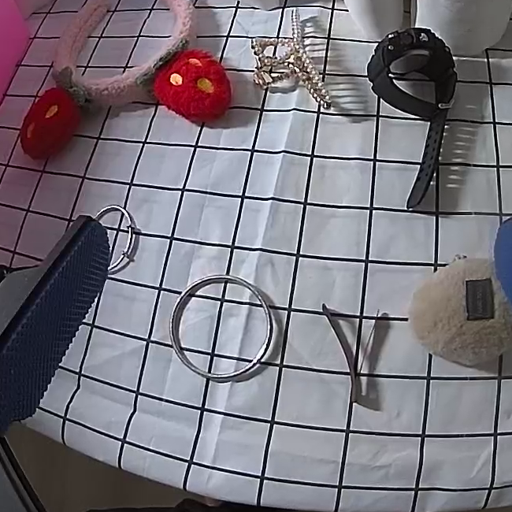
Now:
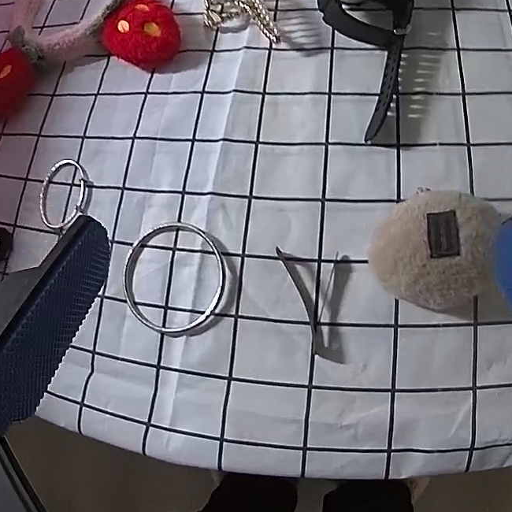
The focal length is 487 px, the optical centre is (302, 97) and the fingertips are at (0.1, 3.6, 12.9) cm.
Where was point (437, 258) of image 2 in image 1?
[473, 320]
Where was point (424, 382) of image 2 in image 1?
[452, 428]
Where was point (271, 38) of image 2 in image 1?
[320, 102]
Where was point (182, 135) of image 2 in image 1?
[231, 190]
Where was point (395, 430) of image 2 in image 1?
[423, 471]
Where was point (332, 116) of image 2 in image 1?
[376, 182]
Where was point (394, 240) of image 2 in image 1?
[434, 303]
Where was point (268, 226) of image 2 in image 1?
[314, 283]
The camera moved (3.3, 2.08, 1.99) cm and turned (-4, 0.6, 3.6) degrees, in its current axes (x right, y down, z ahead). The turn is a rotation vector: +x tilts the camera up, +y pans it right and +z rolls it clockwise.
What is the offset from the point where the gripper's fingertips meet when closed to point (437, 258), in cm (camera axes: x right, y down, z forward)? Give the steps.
In image 1: (473, 320)
Lens distortion: too large to triangulate
Depth ≈ 23.7 cm
Right of the camera ≈ 7.0 cm
Down from the camera ≈ 8.4 cm
Offset = (right, down, depth) - fingertips = (7.0, 8.4, 23.7) - (0.1, 3.6, 12.9) = (6.9, 4.8, 10.8) cm
Between the fingers? no
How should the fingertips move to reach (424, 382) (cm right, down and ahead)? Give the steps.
In image 1: (452, 428)
Lens distortion: too large to triangulate
Depth ≈ 23.6 cm
Right of the camera ≈ 7.0 cm
Down from the camera ≈ 16.2 cm
Offset = (right, down, depth) - fingertips = (7.0, 16.2, 23.6) - (0.1, 3.6, 12.9) = (6.9, 12.6, 10.7) cm
Between the fingers? no
